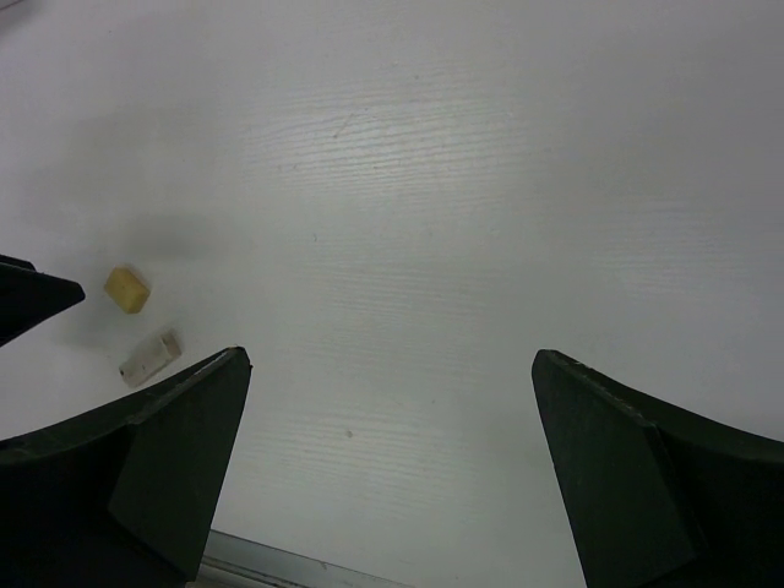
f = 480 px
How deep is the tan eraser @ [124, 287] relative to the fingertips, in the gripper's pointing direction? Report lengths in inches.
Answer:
~6.5 inches
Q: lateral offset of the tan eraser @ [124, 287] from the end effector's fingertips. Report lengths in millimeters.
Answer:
Left: 207 millimeters
